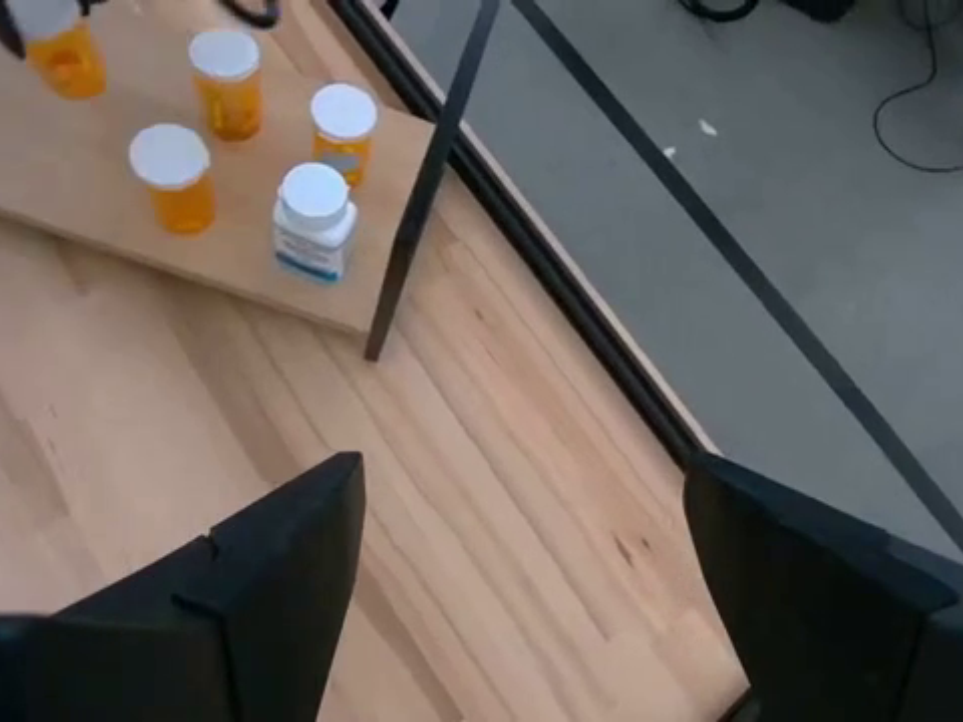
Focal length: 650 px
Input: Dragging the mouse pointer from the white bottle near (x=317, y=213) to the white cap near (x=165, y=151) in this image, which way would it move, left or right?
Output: Left.
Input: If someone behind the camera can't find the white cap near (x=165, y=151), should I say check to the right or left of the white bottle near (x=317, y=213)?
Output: Left.
